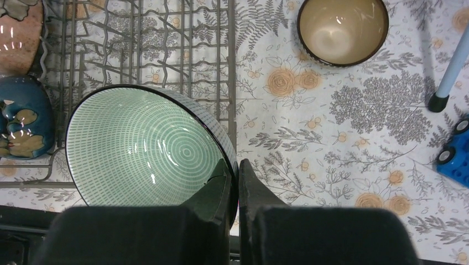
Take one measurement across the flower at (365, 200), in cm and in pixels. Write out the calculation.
Actual size ≈ 3.6 cm
Edge pixels: (357, 200), (382, 200)
Apparent size = 382 - 357 = 25 px
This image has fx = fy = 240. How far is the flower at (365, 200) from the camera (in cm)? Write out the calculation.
Depth = focal length × actual size / apparent size = 240 × 3.6 / 25 = 34.6 cm
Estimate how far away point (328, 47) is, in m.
0.353
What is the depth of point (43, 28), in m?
0.328
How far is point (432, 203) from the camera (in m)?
0.332
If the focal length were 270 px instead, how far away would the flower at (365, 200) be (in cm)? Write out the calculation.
Depth = focal length × actual size / apparent size = 270 × 3.6 / 25 = 38.9 cm
